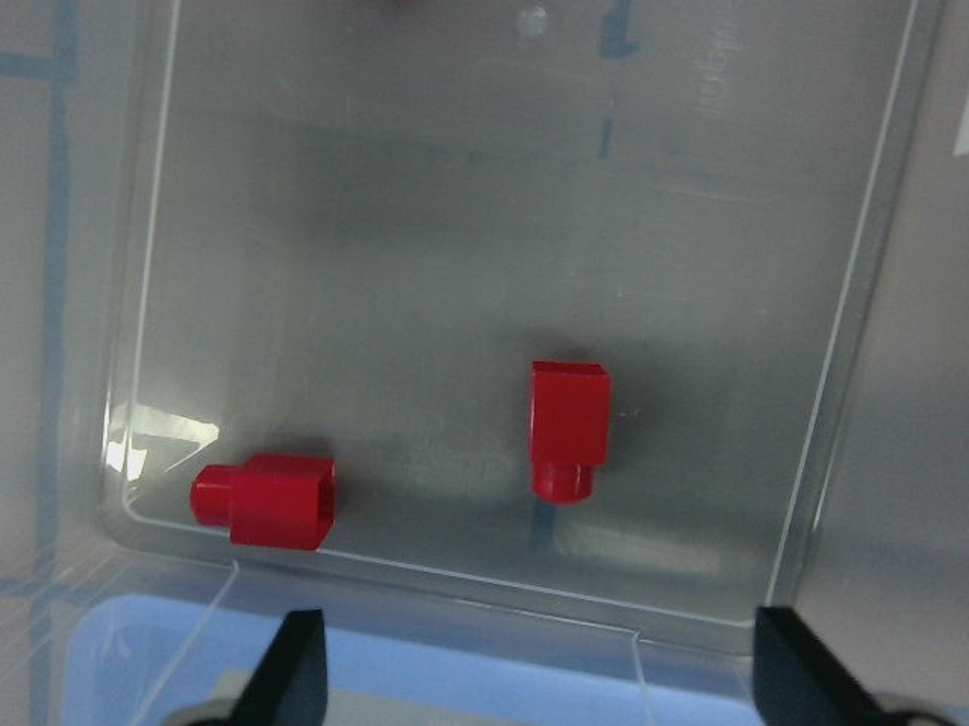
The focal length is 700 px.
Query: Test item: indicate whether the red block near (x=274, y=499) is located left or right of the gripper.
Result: left
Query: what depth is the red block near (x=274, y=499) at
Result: approx. 29.0 cm
